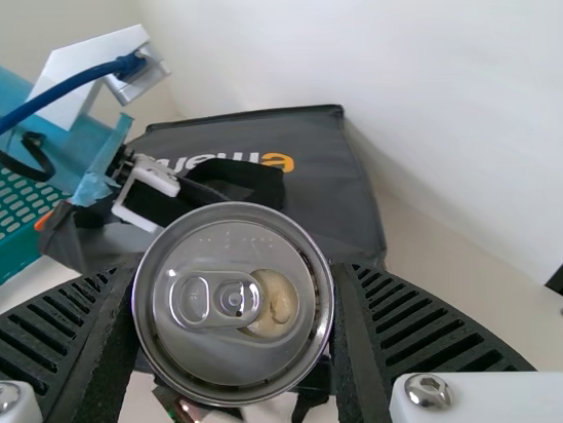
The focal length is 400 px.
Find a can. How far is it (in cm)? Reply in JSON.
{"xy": [233, 297], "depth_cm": 10.5}
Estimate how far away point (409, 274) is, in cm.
53.4
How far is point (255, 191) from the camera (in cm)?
32.2
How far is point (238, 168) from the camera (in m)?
0.369
